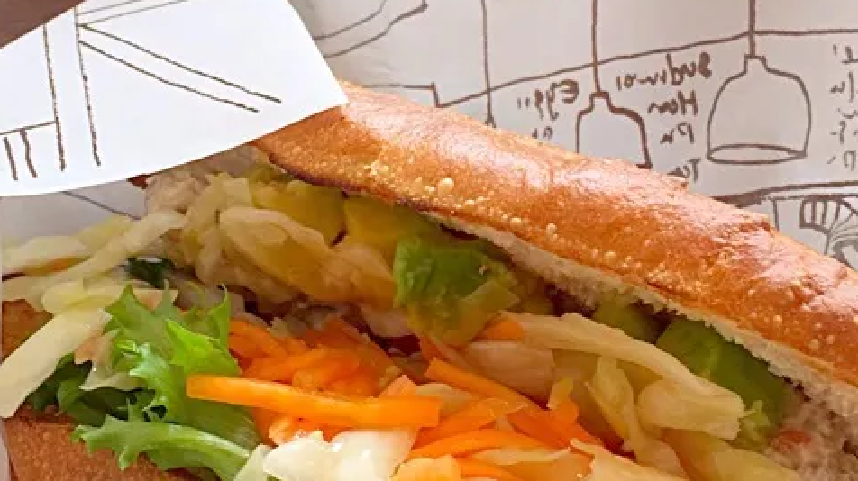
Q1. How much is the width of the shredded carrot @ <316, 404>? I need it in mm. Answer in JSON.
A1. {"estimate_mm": 5}

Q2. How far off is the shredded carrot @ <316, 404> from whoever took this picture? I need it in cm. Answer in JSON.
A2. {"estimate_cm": 33.2}

